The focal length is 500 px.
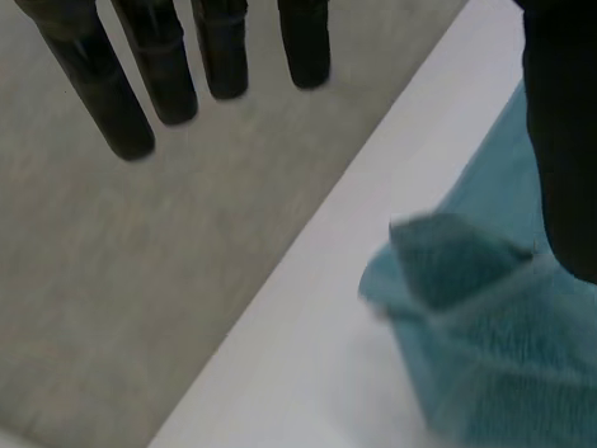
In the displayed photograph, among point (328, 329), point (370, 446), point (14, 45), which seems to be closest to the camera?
point (370, 446)

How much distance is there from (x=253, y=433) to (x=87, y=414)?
0.913ft

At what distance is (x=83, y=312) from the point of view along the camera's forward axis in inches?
24.17

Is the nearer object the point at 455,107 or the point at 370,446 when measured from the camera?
the point at 370,446

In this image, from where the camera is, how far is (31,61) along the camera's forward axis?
0.575 metres

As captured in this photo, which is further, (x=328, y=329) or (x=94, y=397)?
(x=94, y=397)

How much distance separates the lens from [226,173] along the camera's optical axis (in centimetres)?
66.0

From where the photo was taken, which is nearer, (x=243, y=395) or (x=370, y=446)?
(x=370, y=446)

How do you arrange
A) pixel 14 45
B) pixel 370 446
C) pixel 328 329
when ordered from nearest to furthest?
pixel 370 446 → pixel 328 329 → pixel 14 45

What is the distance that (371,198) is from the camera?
1.952 feet

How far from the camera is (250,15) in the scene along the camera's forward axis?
0.657 meters

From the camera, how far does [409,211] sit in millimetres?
511

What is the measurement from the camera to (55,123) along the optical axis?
0.588 metres

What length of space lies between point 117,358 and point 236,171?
0.930 ft

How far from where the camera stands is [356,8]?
70.4cm

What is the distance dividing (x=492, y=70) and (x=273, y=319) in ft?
1.262

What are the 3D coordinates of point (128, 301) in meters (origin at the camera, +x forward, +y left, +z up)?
(0.631, 0.213, -0.098)

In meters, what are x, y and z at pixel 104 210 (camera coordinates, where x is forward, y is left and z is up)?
(0.614, 0.236, 0.017)

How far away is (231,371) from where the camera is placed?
0.589 metres

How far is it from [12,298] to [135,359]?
0.162 metres

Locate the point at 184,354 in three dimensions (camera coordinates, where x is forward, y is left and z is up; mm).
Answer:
(658, 150, -173)

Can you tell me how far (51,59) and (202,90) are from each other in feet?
0.569

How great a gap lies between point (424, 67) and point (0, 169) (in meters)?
0.570
